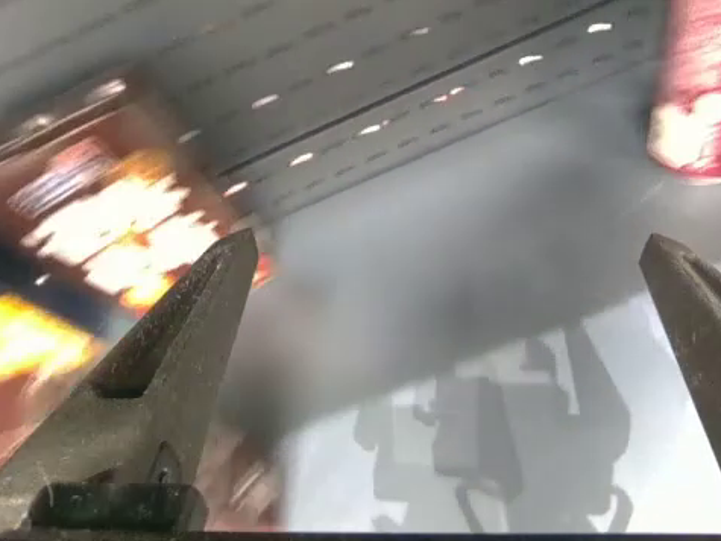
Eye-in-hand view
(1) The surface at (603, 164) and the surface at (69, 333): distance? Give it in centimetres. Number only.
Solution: 35.7
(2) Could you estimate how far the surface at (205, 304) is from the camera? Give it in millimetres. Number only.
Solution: 97
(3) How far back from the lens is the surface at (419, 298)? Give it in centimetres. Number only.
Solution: 30.0
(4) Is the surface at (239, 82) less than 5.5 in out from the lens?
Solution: no
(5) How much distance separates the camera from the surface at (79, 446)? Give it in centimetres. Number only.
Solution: 7.1
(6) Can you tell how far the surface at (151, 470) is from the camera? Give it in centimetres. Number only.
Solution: 7.6
